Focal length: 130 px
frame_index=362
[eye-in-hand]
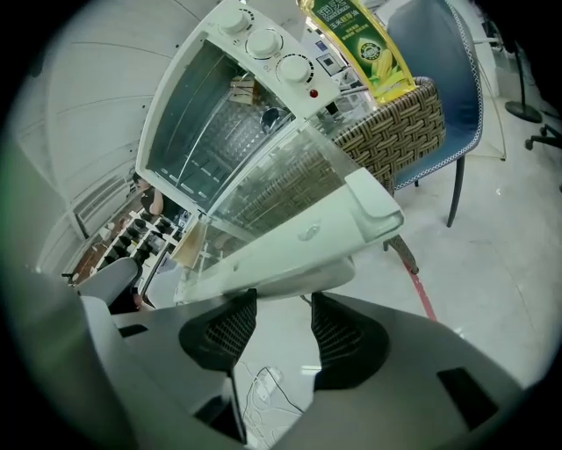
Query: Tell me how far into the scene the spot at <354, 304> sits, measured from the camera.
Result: 6.5 cm
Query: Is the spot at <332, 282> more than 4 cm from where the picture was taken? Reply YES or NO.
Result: YES
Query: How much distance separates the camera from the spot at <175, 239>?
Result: 227.6 cm
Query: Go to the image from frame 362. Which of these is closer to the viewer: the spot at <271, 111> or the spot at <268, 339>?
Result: the spot at <271, 111>
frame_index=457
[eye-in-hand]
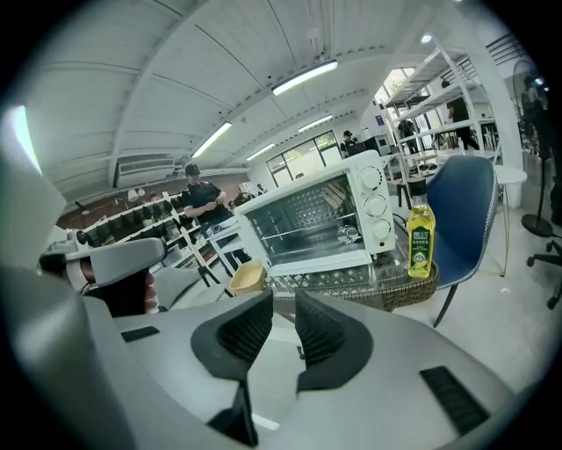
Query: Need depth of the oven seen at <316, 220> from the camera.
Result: 59.1 cm
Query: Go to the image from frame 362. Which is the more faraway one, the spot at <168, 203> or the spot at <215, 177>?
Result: the spot at <168, 203>
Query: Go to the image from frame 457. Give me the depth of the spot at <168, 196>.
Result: 225.3 cm
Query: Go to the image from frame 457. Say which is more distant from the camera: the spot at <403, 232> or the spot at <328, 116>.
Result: the spot at <328, 116>
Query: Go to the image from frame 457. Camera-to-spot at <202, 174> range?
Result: 359.7 cm
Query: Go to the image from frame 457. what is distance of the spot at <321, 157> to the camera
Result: 449.7 cm
